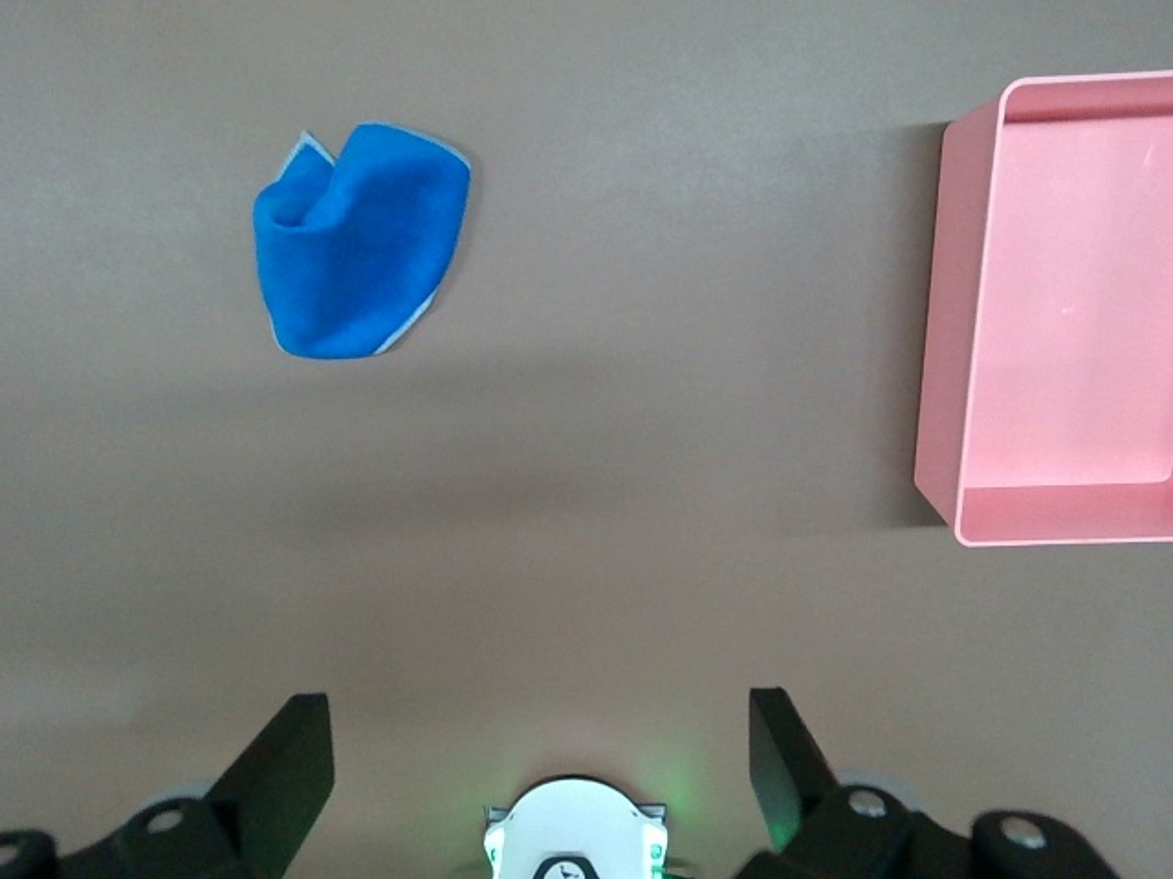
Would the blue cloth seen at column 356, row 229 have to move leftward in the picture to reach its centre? no
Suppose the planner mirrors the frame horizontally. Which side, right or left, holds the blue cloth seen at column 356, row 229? right
